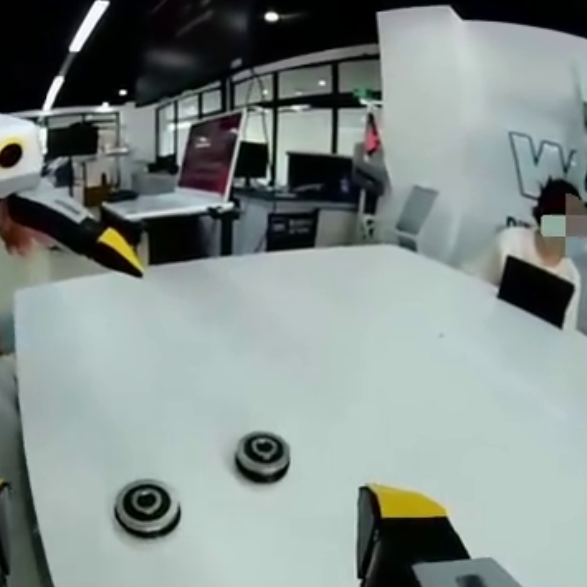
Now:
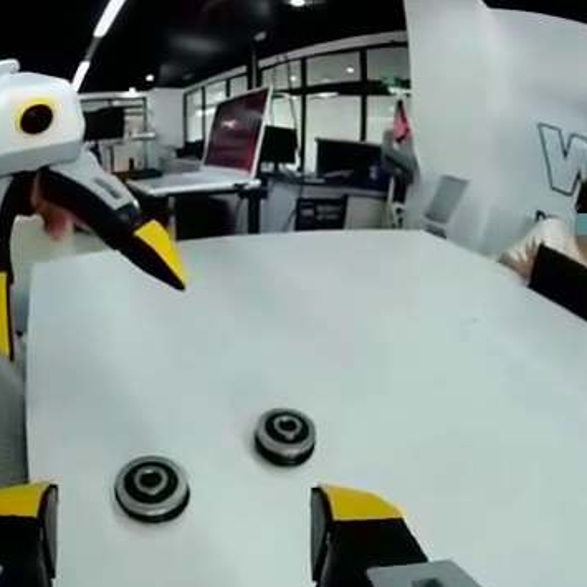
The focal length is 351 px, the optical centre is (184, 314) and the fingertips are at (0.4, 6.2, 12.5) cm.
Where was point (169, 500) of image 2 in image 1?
[164, 518]
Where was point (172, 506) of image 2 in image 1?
[166, 523]
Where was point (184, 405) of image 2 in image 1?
[168, 429]
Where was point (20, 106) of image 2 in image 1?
out of view
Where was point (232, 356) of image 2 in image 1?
[210, 380]
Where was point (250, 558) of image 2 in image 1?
[238, 567]
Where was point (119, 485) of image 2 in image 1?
[119, 505]
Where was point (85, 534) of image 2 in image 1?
[87, 549]
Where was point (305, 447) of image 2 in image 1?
[280, 465]
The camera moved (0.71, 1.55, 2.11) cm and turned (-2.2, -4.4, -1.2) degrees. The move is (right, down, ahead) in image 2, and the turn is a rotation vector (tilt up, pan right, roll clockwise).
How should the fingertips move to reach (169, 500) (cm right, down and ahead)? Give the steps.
Same point in image 1: (164, 518)
Lens distortion: too large to triangulate
Depth ≈ 17.5 cm
Right of the camera ≈ -0.8 cm
Down from the camera ≈ 10.3 cm
Offset = (right, down, depth) - fingertips = (-0.8, 10.3, 17.5) - (0.4, 6.2, 12.5) = (-1.2, 4.1, 5.0) cm
Would the fingertips close on that exact spot? no
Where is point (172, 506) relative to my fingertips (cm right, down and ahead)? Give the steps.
Same point in image 1: (166, 523)
Lens distortion: too large to triangulate
Depth ≈ 17.3 cm
Right of the camera ≈ -0.6 cm
Down from the camera ≈ 10.6 cm
Offset = (right, down, depth) - fingertips = (-0.6, 10.6, 17.3) - (0.4, 6.2, 12.5) = (-1.0, 4.4, 4.8) cm
Would the fingertips close on that exact spot? no
